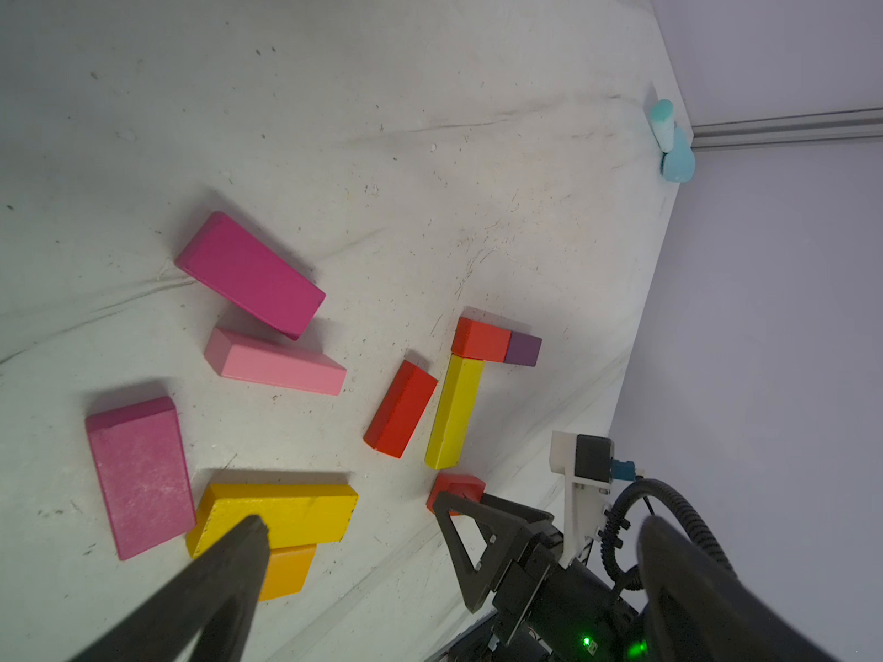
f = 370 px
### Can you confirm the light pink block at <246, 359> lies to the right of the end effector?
No.

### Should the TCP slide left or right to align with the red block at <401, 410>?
Left.

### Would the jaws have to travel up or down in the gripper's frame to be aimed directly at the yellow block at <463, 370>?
Down.

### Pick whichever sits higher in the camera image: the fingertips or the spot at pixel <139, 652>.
The fingertips.

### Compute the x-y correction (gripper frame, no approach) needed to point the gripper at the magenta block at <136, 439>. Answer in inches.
Left by 5.2 inches, down by 0.8 inches.

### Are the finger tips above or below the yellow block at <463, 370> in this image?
Below.

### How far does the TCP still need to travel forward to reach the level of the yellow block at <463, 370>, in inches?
7.6 inches.

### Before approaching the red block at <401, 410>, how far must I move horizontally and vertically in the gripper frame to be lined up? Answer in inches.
Left by 1.5 inches, down by 3.1 inches.

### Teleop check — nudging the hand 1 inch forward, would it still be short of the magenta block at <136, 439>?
Yes.

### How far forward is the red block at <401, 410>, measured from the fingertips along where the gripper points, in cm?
14.6 centimeters.

